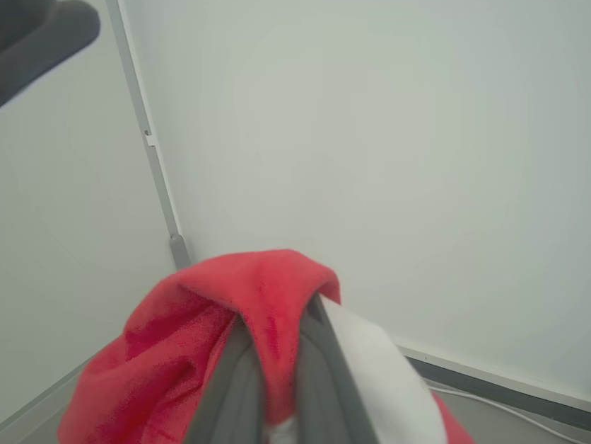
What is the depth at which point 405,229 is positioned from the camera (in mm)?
627

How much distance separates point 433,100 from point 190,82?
480 mm

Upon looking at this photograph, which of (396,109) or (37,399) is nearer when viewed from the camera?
(396,109)

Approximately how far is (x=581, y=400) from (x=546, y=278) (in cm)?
24.0

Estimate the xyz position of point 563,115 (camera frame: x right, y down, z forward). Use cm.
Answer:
(33.8, -13.4, 45.6)

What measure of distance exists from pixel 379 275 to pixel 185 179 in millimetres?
514

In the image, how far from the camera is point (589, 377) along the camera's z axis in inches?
22.41

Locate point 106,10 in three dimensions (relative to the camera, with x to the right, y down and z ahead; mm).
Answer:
(-380, -426, 691)

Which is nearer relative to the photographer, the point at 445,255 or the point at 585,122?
the point at 585,122

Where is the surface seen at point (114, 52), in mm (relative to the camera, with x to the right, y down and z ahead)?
(-380, -356, 721)

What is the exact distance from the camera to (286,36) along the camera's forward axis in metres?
0.593

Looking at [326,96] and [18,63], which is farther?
[326,96]

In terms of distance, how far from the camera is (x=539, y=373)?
610mm

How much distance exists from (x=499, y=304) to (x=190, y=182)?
2.293 feet

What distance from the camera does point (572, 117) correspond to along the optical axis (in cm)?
45.1

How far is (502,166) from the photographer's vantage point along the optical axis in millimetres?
513

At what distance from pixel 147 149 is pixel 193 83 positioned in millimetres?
203

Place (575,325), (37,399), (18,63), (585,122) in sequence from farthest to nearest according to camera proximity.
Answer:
(37,399) > (575,325) > (585,122) > (18,63)

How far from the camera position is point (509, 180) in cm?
51.6

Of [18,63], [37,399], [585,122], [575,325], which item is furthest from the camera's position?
[37,399]

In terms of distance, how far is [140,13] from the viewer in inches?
28.09

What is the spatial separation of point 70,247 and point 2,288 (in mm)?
138

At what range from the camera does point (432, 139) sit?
545mm
